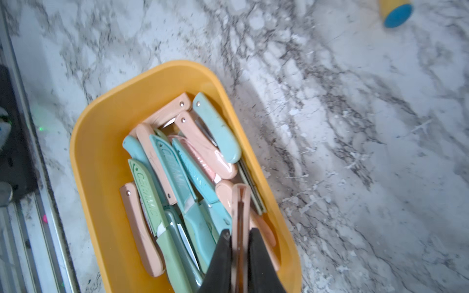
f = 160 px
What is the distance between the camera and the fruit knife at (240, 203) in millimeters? 77 mm
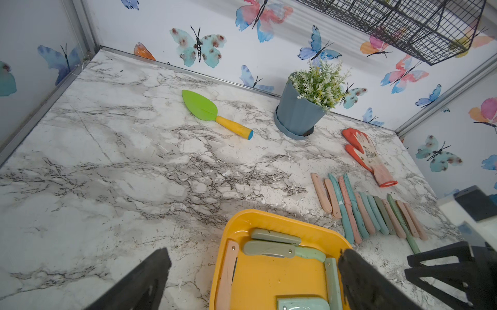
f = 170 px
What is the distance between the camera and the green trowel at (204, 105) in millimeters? 448 mm
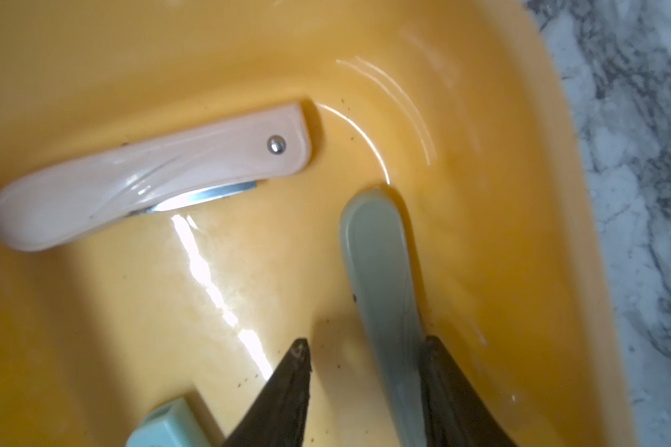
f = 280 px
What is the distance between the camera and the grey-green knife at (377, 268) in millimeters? 97 mm
